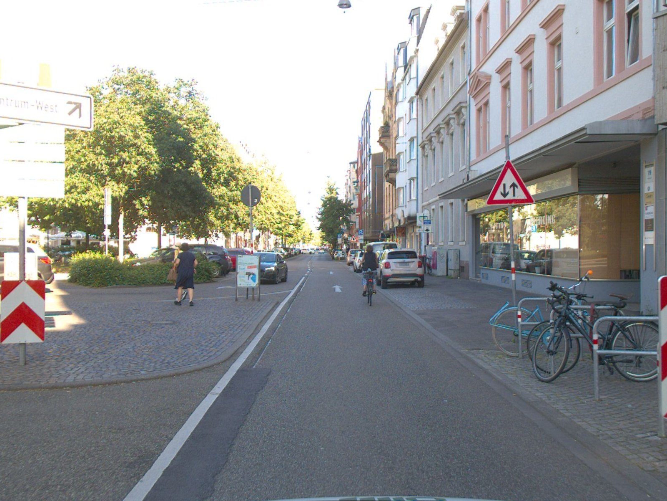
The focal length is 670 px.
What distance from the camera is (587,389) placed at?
756 cm

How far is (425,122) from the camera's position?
45.2 meters

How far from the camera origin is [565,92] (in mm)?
18848

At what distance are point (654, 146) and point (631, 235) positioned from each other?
432cm

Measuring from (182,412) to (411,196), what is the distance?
44416 mm

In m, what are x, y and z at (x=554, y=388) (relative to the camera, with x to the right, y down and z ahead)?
(2.54, 1.52, 7.68)

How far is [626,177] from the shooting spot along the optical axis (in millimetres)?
16823

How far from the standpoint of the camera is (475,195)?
94.2 ft

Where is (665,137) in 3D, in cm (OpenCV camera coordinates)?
(661, -213, 1315)

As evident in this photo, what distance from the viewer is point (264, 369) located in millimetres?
8876

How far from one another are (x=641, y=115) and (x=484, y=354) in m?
7.16

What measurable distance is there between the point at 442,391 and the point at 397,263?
65.3ft

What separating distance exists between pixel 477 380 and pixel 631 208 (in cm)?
1117

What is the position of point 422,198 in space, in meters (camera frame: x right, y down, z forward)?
(6.14, -3.43, 46.16)

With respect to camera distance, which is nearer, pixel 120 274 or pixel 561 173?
pixel 561 173

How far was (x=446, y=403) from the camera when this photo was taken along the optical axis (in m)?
6.98

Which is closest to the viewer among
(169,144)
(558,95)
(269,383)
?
(269,383)

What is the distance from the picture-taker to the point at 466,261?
3208 centimetres

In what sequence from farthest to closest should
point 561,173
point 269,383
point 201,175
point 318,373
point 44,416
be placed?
point 201,175
point 561,173
point 318,373
point 269,383
point 44,416

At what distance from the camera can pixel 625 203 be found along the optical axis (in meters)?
17.4

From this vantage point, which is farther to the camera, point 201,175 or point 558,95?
point 201,175

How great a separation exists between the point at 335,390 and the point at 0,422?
3.36m

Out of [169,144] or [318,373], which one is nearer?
[318,373]
